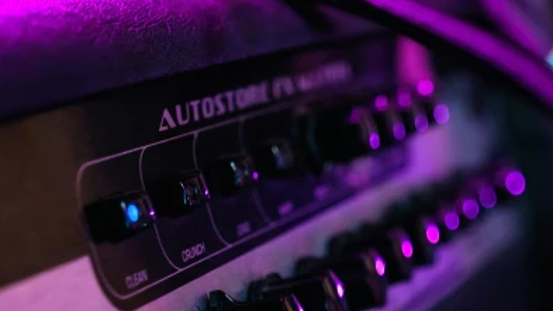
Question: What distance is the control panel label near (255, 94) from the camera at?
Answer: 14.1 in

